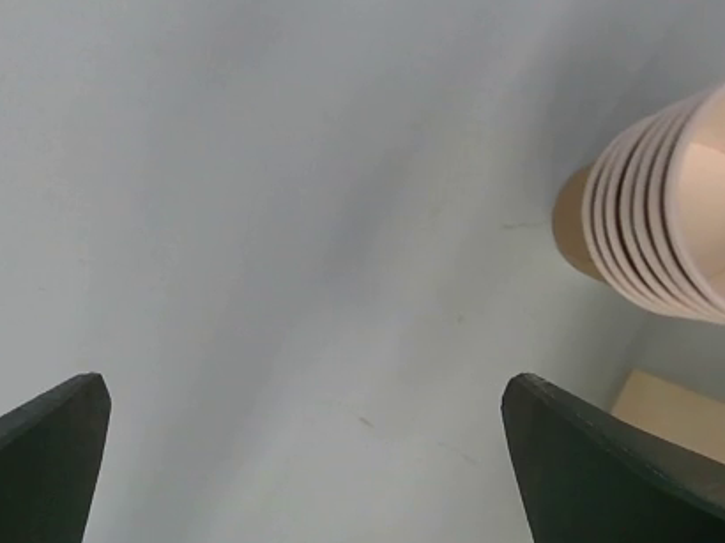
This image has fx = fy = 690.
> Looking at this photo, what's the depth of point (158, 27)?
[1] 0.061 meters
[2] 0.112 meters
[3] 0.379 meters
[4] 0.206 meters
3
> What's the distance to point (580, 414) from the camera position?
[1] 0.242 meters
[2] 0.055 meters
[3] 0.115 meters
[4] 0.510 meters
3
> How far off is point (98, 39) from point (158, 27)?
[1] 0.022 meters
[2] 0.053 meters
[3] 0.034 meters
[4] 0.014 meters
3
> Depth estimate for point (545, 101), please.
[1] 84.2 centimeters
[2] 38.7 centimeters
2
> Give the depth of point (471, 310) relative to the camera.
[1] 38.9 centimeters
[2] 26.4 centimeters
1
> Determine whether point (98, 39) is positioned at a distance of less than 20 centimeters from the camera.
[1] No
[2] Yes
1
